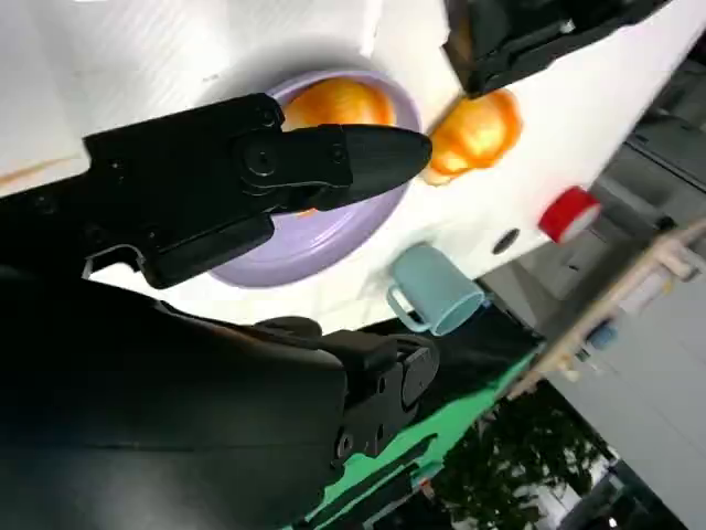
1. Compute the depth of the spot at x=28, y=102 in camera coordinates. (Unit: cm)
approximately 19.4 centimeters
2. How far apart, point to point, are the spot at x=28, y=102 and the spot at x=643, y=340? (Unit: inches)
approximately 89.9 inches
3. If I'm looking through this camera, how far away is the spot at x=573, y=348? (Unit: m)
approximately 2.020 meters
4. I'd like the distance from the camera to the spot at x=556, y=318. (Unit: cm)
approximately 196.9 centimeters
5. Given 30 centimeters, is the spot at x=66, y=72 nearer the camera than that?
yep
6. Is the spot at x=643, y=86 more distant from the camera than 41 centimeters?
yep
